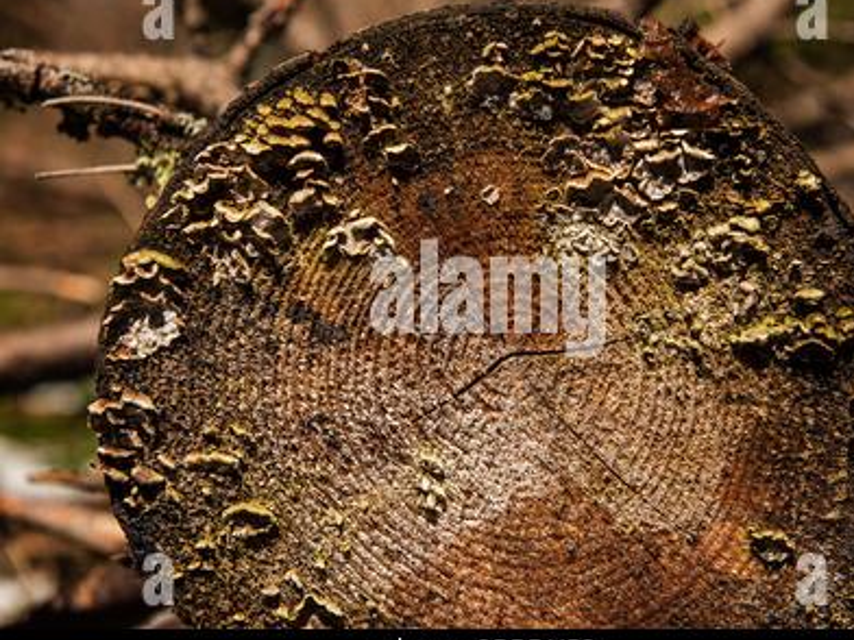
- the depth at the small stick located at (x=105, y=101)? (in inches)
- From the viewpoint of this photo, the small stick located at (x=105, y=101) is 24 in away.
